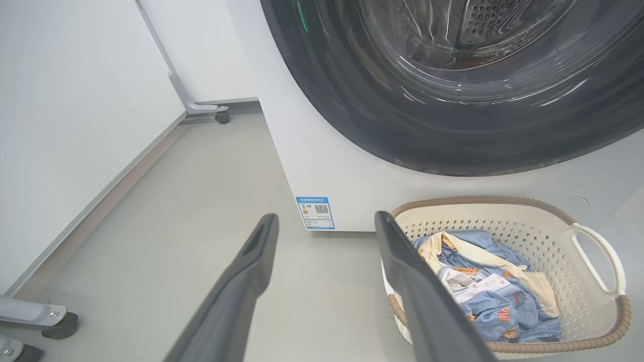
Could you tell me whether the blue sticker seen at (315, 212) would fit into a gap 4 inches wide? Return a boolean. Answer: True
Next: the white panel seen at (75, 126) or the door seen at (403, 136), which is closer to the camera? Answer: The door
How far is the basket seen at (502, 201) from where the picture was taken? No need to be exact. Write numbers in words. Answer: Fourteen inches
